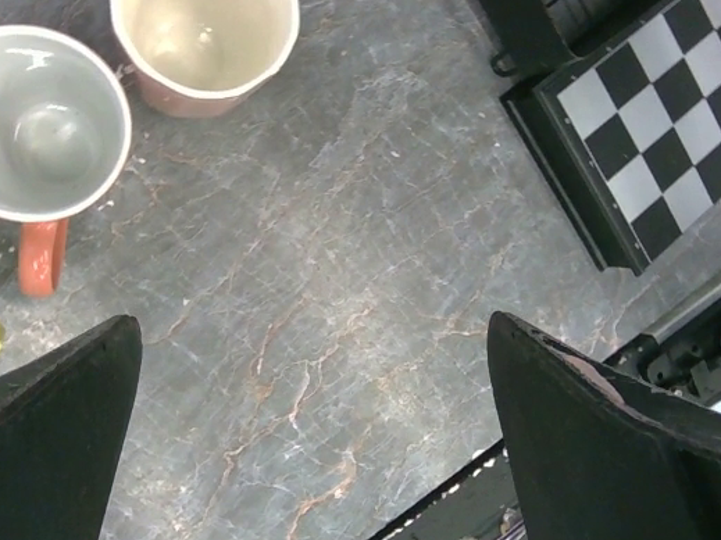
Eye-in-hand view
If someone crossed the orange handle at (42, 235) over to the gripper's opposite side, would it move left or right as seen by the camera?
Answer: right
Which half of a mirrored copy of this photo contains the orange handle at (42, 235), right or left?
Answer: right
